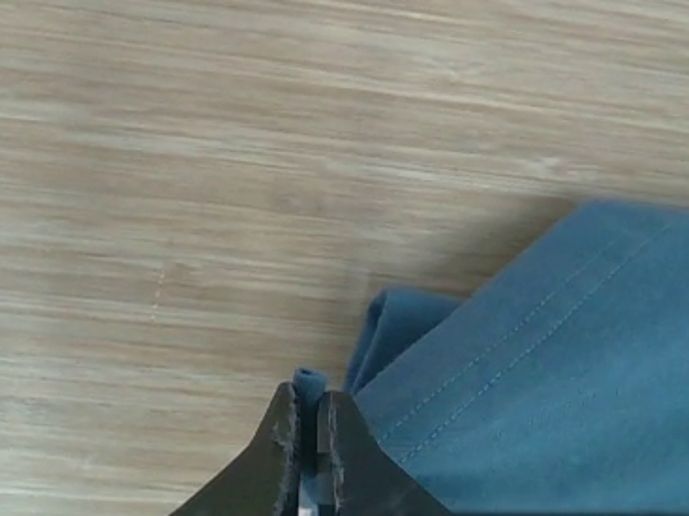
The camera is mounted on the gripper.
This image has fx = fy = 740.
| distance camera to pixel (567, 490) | 20.4 cm |
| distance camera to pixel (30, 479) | 19.3 cm |
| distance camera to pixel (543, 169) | 20.8 cm |
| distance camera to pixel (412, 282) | 20.4 cm |
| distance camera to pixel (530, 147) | 20.7 cm |
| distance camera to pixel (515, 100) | 20.6 cm |
